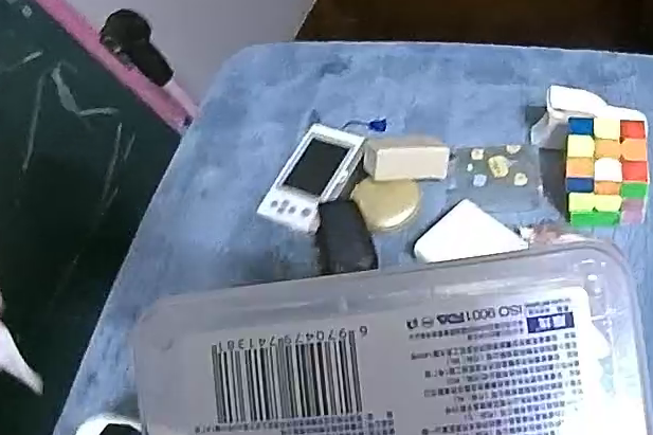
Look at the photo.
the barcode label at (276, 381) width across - 1.3 cm
